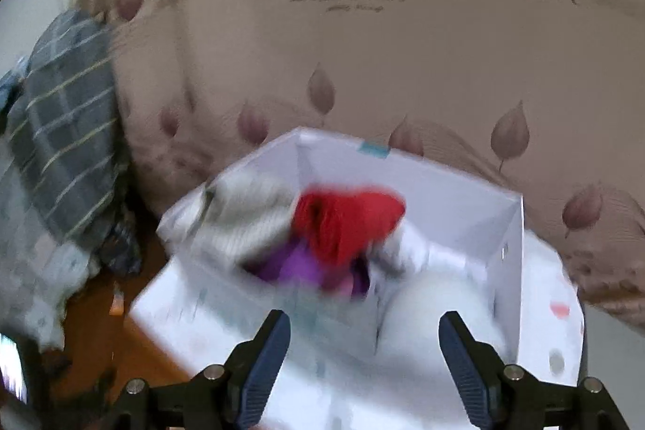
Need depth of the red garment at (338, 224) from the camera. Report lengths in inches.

About 8.2 in

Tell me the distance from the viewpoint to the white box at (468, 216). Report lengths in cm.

About 32.8 cm

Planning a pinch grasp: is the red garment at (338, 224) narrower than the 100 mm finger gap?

Yes

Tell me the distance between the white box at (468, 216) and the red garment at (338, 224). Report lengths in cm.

About 18.8 cm

